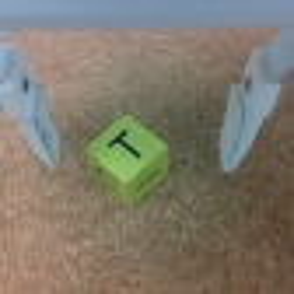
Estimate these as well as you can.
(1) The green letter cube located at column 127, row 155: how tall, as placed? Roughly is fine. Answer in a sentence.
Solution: Its top is 4 centimetres up.
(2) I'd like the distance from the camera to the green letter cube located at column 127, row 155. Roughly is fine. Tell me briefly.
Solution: 21 centimetres from the camera.
